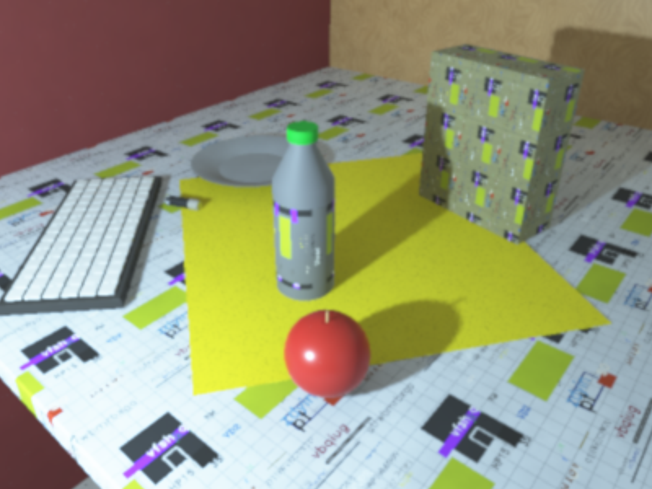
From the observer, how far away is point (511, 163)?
661mm

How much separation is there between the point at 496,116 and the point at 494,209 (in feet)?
0.381

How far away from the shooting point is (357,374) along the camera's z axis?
463mm

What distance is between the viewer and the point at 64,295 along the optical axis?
0.580m

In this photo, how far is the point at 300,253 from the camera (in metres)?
0.569

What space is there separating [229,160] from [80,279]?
0.360m

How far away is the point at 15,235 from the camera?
27.97 inches

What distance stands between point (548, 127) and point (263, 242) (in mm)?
353

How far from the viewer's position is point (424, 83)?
1.260m

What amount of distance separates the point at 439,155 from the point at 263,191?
253 mm

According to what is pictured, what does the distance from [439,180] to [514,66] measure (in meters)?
0.182

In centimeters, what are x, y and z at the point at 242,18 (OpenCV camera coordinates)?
(-17.3, -46.6, 112.5)

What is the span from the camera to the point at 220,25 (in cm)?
108.8

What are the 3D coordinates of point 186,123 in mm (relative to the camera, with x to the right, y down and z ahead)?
(-269, -235, 1061)

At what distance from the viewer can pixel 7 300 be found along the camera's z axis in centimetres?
57.5

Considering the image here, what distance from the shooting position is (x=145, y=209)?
0.742 metres

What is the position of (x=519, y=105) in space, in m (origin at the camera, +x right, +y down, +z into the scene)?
(0.213, -0.155, 0.625)
